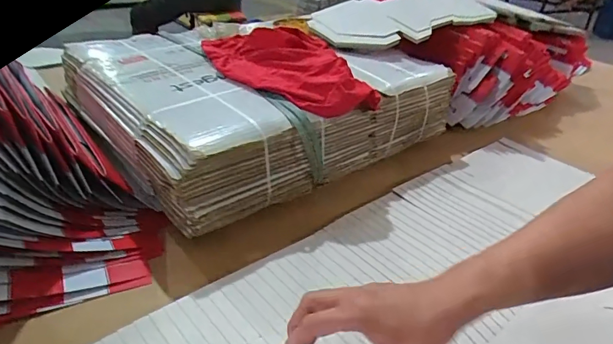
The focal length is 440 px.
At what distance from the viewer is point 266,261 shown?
1.708 ft

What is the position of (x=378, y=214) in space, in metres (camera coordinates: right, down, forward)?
(0.101, 0.059, 0.620)

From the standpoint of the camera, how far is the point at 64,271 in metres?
0.48

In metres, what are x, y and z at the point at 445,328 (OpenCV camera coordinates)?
(0.105, 0.119, 0.332)

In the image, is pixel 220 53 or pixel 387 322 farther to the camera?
pixel 220 53

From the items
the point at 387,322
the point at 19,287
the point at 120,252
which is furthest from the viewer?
the point at 120,252

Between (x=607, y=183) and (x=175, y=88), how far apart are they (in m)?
0.53

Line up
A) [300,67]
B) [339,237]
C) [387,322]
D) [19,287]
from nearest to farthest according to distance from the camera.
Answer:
[387,322] < [19,287] < [339,237] < [300,67]

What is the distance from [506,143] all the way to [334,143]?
1.437 feet

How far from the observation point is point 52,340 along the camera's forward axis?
0.43m

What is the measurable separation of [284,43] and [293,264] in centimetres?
34.3

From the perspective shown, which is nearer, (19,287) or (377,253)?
(19,287)

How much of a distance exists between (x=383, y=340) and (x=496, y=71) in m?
0.70

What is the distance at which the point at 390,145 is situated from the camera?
72.5 centimetres

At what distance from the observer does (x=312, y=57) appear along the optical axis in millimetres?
650

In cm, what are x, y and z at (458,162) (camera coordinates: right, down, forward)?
(27.2, -1.7, 78.6)

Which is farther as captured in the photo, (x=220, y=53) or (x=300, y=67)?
(x=220, y=53)

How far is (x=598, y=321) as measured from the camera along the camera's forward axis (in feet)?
1.57

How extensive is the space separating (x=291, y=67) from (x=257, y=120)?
132 millimetres

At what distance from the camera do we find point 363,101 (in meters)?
0.61

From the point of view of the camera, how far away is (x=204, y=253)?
0.55 m

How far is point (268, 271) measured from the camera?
0.51 m
